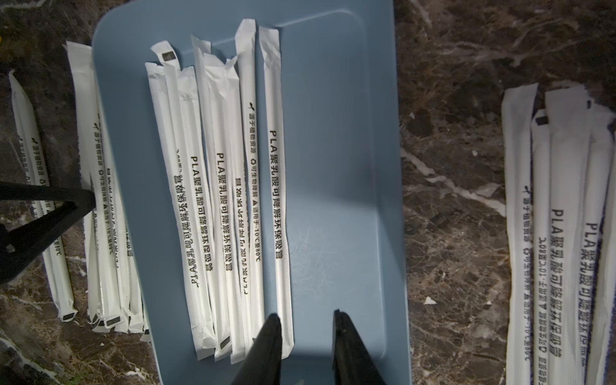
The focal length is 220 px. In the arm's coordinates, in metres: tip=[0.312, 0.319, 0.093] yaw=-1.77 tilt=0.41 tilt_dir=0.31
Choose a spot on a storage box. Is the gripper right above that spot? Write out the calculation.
Storage box: pixel (336, 166)
Going straight down, the gripper lands at: (326, 257)
Gap right in the picture ≈ 0.007 m
Gap up in the picture ≈ 0.065 m
Picture right, in the arm's axes = (cos(yaw), sin(yaw)) = (cos(-1.77), sin(-1.77)) = (-0.198, -0.980)
Picture up, in the arm's axes = (-sin(yaw), cos(yaw)) = (0.980, -0.198)
Move = gap right * picture right + gap up * picture up = 0.007 * (-0.198, -0.980) + 0.065 * (0.980, -0.198) = (0.062, -0.020) m
Target = tip + move = (0.312, 0.319) + (0.062, -0.020) = (0.374, 0.299) m
Length of the move = sqrt(0.062^2 + (-0.020)^2) = 0.065 m
Lined up (within 0.02 m)? 0.065 >= 0.02, so no
